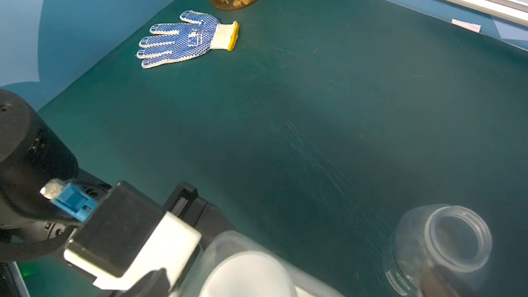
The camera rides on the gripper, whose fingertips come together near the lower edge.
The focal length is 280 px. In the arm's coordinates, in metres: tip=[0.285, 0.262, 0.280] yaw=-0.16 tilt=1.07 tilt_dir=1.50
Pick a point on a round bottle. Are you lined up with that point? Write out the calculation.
Round bottle: at (449, 244)
Where the gripper would land if it went straight down: (299, 292)
Error right in the image: about 0.094 m
Error up in the image: about 0.035 m
Image right, in the arm's axes = (cos(yaw), sin(yaw)) = (cos(-0.16), sin(-0.16)) = (0.987, -0.159)
Image up, in the arm's axes = (-sin(yaw), cos(yaw)) = (0.159, 0.987)
Move = error right * image right + error up * image up = 0.094 * (0.987, -0.159) + 0.035 * (0.159, 0.987) = (0.098, 0.020) m
Goal = tip + move = (0.285, 0.262) + (0.098, 0.020) = (0.383, 0.282) m
Distance to move = sqrt(0.098^2 + 0.020^2) = 0.100 m
Lined up (within 0.02 m)? 0.100 >= 0.02, so no
